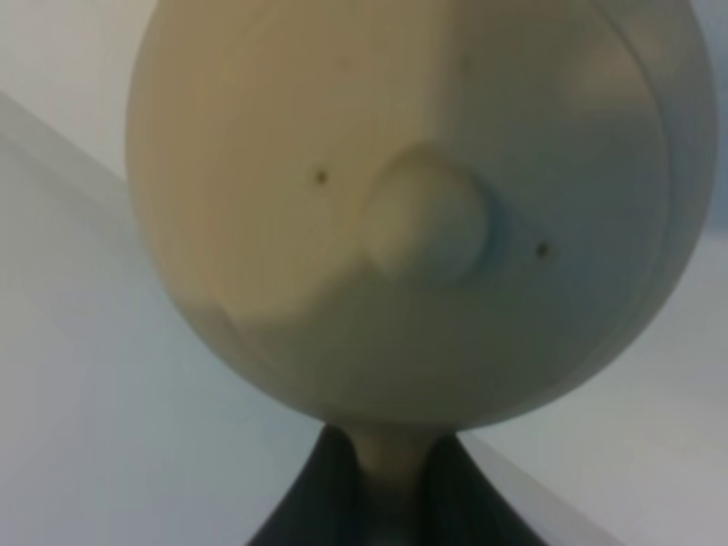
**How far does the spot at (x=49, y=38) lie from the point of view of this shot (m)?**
0.344 m

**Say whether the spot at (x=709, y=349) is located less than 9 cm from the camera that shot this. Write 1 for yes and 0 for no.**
0

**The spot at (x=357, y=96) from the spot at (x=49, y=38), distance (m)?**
0.315 m

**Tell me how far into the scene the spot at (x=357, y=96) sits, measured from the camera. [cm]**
8.6 cm

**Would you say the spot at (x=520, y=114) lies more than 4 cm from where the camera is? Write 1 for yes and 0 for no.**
1

